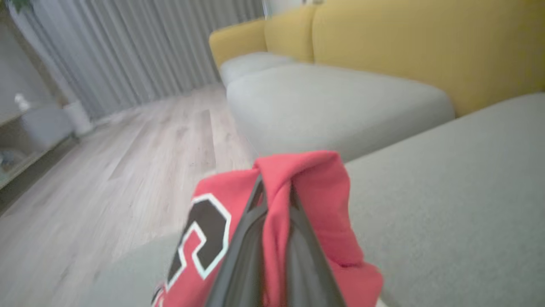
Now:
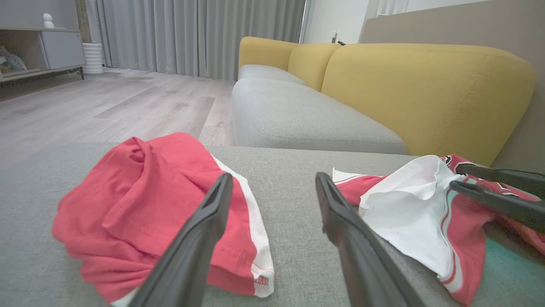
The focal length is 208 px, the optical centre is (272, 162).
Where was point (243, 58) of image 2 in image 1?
[219, 56]
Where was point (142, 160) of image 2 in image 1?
out of view
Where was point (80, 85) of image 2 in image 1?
[80, 150]
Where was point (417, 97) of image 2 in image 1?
[443, 36]
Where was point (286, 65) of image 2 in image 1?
[264, 45]
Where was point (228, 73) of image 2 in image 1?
[209, 77]
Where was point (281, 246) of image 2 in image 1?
out of view
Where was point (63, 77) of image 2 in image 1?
[60, 148]
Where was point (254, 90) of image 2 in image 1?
[254, 93]
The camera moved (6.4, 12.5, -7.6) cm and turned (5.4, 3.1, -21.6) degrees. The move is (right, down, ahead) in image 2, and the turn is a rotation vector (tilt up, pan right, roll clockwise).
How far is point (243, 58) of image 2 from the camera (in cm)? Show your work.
In image 1: (219, 56)
Lens distortion: small
Corrected for the turn = (219, 56) rotated by (-5.4, -3.1, 21.6) degrees = (248, 65)
Shift in y = 65 - 58 = 7 px, too small to triangulate
Depth by eye ~ 271.1 cm
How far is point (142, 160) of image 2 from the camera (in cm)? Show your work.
In image 1: out of view, so can't triangulate
Depth by eye ~ 18.9 cm
